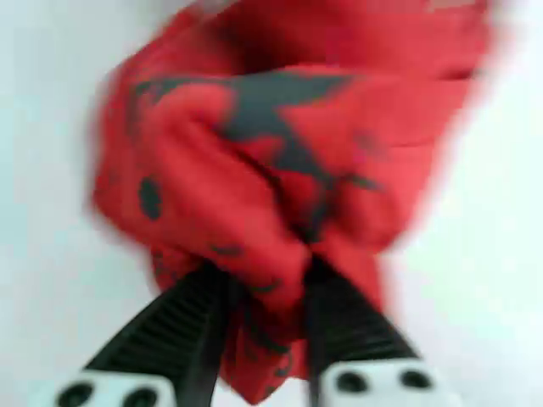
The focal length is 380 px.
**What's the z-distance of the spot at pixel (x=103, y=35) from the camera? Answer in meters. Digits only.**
0.162

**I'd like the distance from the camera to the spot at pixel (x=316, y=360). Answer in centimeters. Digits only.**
8.2

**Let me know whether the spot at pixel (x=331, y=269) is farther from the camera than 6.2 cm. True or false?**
True

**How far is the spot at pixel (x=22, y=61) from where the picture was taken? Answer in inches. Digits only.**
6.8

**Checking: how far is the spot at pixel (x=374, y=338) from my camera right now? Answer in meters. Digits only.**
0.088

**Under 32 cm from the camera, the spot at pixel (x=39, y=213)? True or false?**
True

